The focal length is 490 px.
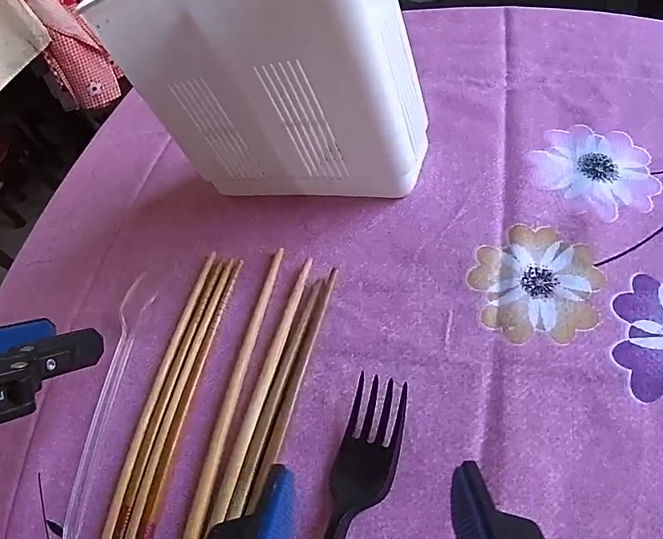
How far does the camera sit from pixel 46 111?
1.901 metres

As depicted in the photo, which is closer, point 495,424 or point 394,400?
point 495,424

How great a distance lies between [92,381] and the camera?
268mm

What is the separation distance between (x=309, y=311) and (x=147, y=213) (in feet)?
0.566

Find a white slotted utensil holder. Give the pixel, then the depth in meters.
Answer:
(283, 71), 0.207 meters

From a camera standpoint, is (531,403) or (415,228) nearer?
(531,403)

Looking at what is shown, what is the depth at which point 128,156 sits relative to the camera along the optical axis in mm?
406

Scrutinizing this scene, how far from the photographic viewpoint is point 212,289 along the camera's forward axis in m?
0.271

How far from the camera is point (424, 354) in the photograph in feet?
0.681

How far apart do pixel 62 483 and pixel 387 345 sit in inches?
7.91

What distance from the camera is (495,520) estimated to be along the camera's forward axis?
84mm

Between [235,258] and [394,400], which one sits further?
[235,258]

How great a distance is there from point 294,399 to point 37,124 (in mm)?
2275

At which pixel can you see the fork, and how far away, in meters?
[361,464], 0.185 meters

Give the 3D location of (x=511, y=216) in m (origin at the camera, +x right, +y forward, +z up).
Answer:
(0.088, 0.234, 0.029)

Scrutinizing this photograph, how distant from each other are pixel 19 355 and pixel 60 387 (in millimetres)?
120

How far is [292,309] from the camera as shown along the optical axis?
241 mm

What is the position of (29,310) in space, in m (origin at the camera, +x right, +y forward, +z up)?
(-0.238, 0.337, -0.021)

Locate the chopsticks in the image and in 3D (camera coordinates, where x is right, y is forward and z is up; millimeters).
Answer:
(233,399), at (-46, 223, -59)

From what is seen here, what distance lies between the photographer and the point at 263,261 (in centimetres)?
27.1
